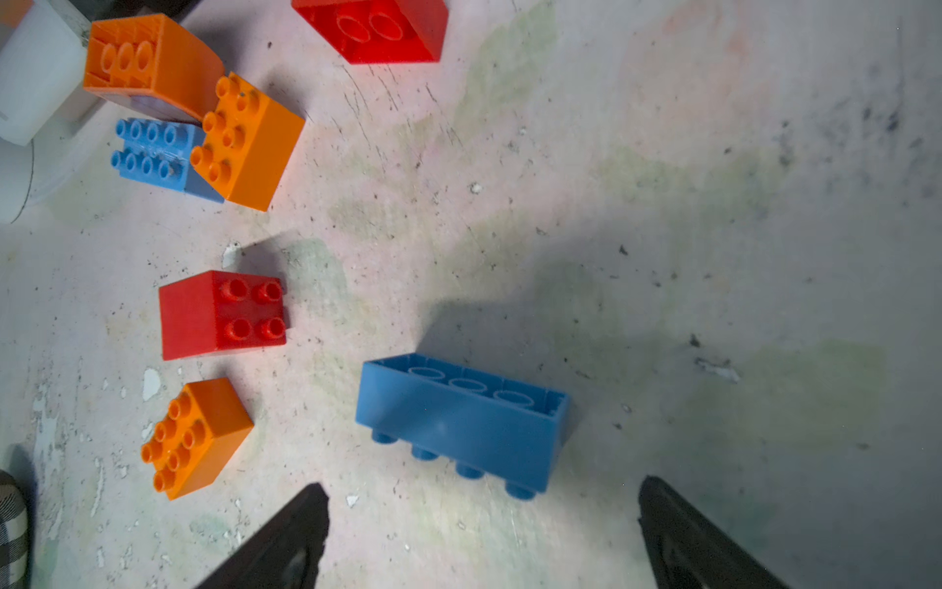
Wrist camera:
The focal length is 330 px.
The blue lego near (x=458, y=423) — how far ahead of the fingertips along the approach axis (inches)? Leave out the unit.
0.3

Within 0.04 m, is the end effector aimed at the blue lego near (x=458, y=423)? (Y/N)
Y

